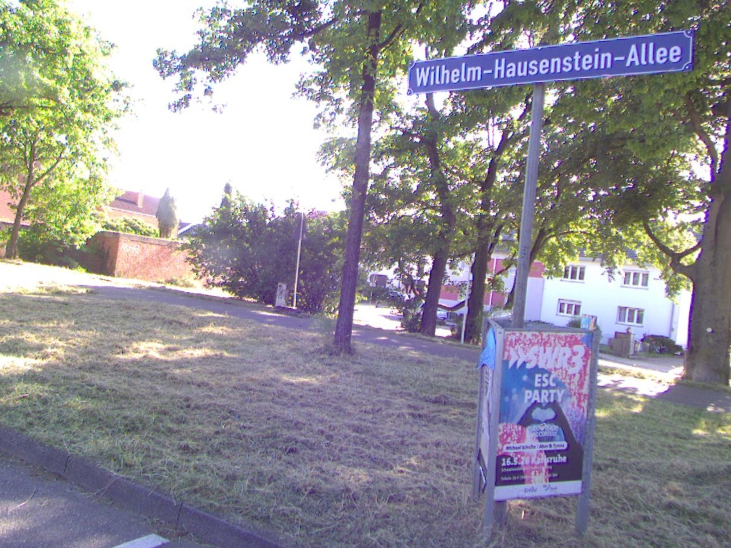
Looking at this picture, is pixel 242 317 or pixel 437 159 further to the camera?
pixel 437 159

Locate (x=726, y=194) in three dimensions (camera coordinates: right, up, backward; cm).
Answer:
(796, 170, -1517)

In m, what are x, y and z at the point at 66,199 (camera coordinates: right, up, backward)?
(-14.57, 3.49, -29.43)

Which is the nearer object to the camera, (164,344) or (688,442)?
(688,442)

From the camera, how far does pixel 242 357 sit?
8.84 m

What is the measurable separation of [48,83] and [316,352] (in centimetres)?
1196

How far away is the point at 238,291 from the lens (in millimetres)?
23183

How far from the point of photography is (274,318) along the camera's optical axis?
17056 millimetres

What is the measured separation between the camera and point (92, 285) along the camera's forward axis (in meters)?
20.1

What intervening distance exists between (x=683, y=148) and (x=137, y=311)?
1066cm

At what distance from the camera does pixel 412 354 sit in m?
12.3

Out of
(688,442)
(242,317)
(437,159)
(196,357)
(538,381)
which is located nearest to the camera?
(538,381)

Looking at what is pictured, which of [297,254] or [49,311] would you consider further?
[297,254]

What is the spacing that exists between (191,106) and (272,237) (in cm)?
1220

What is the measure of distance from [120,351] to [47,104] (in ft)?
48.9

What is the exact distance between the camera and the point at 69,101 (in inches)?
681

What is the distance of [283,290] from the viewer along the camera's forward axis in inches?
771

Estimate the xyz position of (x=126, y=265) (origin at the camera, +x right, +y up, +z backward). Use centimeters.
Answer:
(-1177, 41, -3015)

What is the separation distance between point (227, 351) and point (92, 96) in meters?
13.9

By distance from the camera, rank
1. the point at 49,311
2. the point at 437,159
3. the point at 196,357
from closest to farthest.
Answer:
1. the point at 196,357
2. the point at 49,311
3. the point at 437,159

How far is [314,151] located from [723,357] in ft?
48.1

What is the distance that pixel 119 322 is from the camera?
1074 centimetres

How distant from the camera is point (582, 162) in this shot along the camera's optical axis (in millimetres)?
18920
